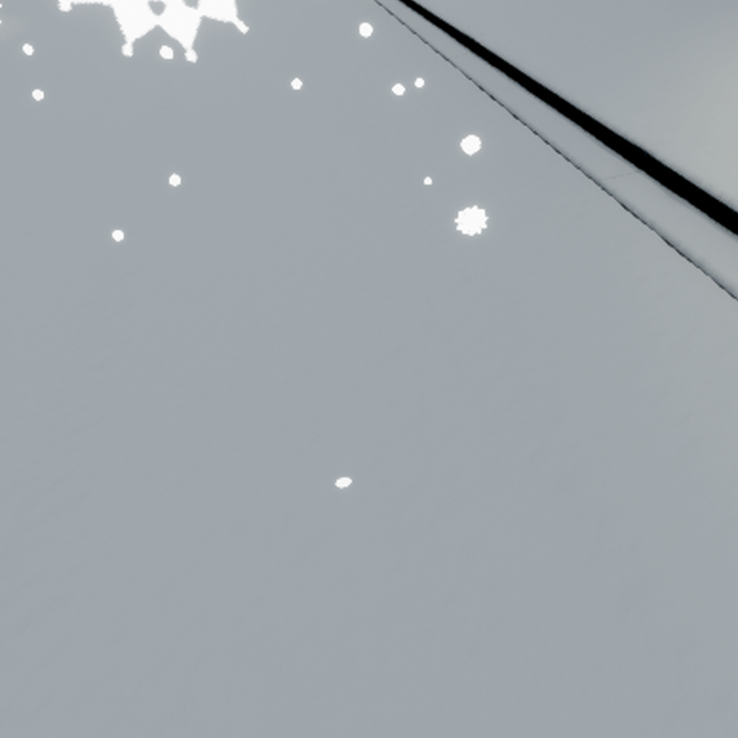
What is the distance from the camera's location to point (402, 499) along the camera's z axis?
10.0 feet

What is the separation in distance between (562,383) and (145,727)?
2.61 meters

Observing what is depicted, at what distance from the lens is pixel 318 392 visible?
3.77 meters

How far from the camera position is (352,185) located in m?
6.13

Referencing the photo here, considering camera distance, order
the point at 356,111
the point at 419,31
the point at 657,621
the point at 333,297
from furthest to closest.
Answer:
the point at 419,31
the point at 356,111
the point at 333,297
the point at 657,621

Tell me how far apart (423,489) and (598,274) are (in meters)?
2.24

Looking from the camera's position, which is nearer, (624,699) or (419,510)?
(624,699)

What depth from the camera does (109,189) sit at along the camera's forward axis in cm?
701

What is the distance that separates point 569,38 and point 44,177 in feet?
23.5

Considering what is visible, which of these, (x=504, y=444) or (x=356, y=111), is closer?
(x=504, y=444)

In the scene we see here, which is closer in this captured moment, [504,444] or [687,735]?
[687,735]

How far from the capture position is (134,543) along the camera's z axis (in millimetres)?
3103

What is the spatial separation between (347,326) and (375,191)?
7.33 ft

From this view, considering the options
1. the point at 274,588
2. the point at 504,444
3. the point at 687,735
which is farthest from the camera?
the point at 504,444

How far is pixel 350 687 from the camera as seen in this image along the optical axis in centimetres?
240

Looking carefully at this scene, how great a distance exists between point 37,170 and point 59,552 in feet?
21.0

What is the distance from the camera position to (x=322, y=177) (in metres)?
6.37

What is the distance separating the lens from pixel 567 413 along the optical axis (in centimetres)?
332

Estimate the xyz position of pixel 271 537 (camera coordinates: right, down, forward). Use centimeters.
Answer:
(-47, 82, 301)

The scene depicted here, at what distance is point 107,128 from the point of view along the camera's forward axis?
891 centimetres

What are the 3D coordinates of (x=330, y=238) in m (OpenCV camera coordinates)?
(-0.33, -1.13, 5.29)

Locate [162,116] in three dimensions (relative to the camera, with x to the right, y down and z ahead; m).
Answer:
(-2.98, -3.67, 8.99)

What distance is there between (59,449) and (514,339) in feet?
9.39
